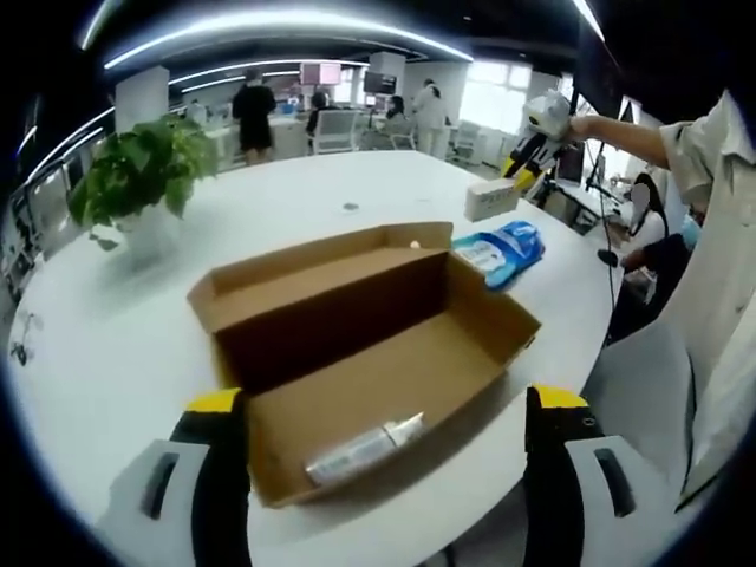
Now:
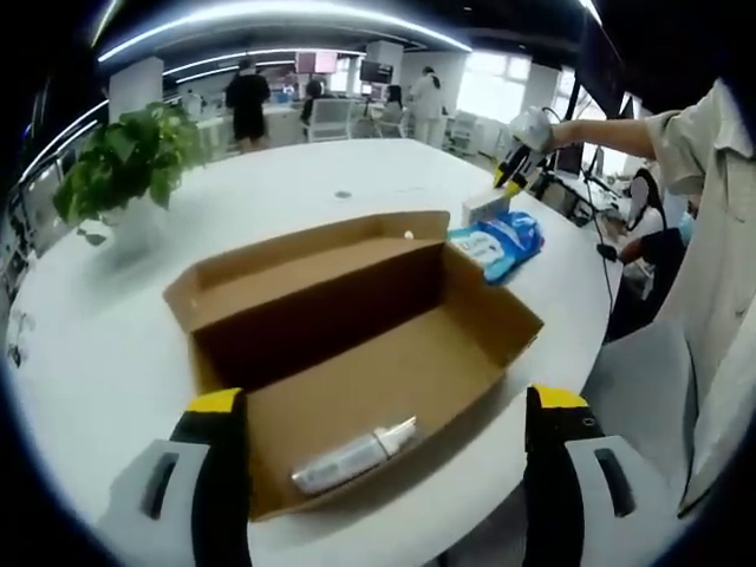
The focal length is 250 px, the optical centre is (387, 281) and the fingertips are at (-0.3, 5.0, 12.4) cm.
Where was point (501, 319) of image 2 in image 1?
[502, 323]
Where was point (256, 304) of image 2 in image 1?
[271, 308]
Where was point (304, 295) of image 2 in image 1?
[315, 301]
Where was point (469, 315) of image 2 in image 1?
[472, 321]
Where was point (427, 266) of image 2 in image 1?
[431, 274]
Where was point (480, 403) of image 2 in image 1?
[481, 398]
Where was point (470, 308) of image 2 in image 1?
[473, 314]
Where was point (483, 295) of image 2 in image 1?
[485, 302]
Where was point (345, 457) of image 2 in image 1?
[356, 450]
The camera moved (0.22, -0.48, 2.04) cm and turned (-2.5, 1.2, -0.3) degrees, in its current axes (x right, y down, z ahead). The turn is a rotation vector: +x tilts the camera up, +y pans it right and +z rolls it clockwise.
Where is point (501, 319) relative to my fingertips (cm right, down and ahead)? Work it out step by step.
Same point in image 1: (502, 323)
Lens distortion: small
Without the rotation = (502, 323) rotated by (2.5, -1.2, 0.3) degrees = (495, 312)
Shift in y = 312 − 319 = -7 px, too small to triangulate
Depth by eye ≈ 25.4 cm
Right of the camera ≈ 12.6 cm
Down from the camera ≈ 4.2 cm
From the fingertips = (right, down, depth) − fingertips = (12.6, 4.2, 25.4) − (-0.3, 5.0, 12.4) = (12.9, -0.8, 13.0) cm
Would closing now pinch that exact spot? no
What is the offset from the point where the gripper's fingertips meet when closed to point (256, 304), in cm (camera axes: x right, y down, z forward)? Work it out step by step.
Same point in image 1: (271, 308)
Lens distortion: too large to triangulate
Depth by eye ≈ 18.7 cm
Right of the camera ≈ -10.9 cm
Down from the camera ≈ 1.9 cm
From the fingertips = (right, down, depth) − fingertips = (-10.9, 1.9, 18.7) − (-0.3, 5.0, 12.4) = (-10.6, -3.1, 6.3) cm
Would closing now pinch that exact spot? no
